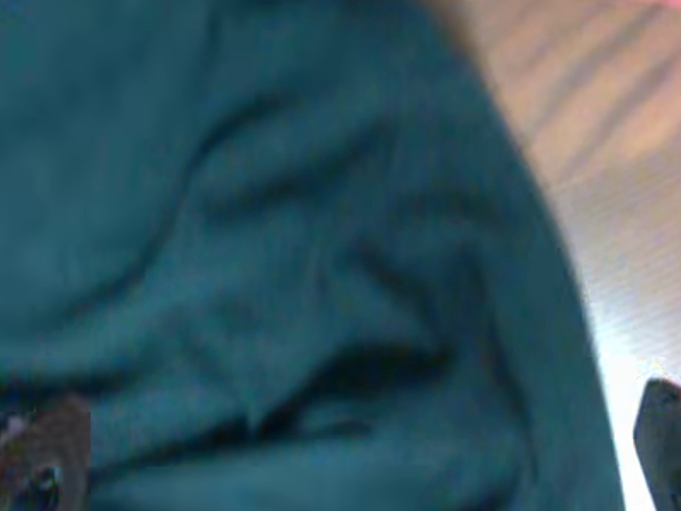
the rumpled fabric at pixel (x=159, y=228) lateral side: Left.
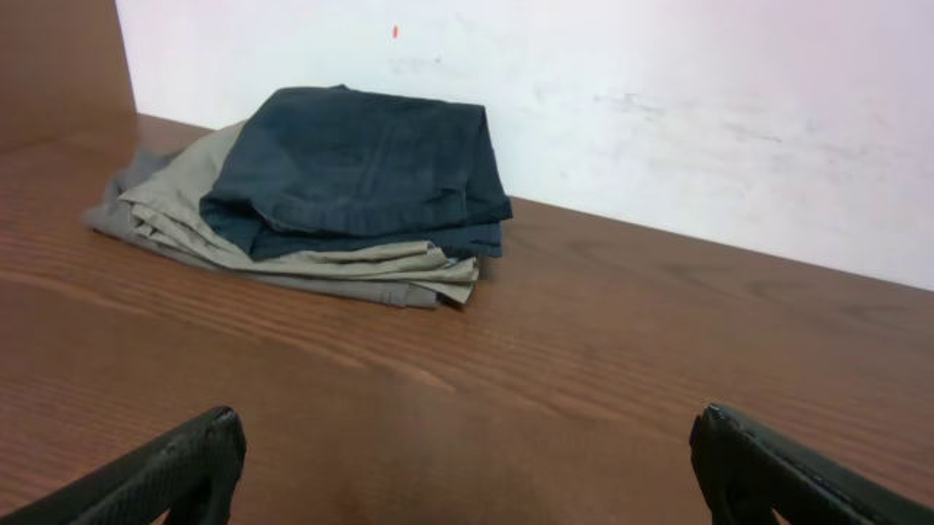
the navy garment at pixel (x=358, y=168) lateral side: Left.
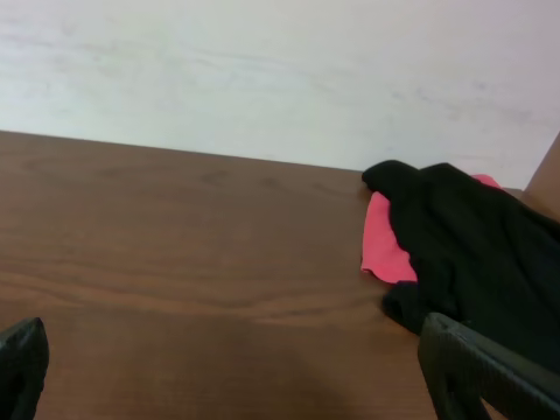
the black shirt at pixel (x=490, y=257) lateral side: Right.
